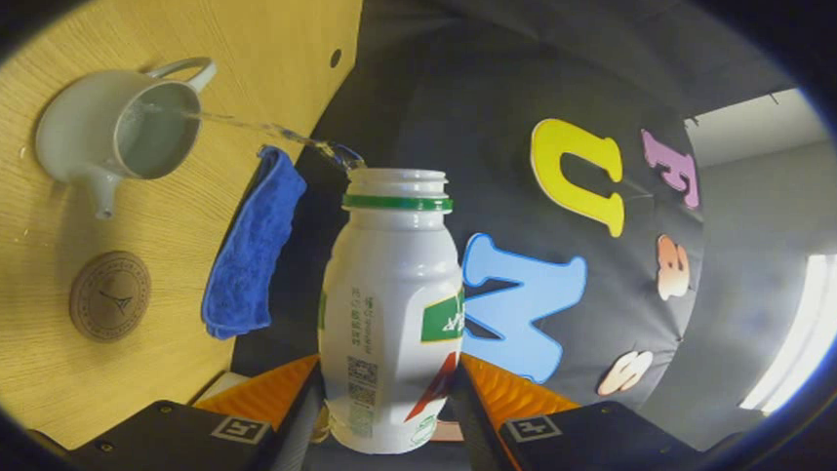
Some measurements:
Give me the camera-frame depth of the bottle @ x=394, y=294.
10.1 cm
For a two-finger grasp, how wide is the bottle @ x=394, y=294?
5.2 cm
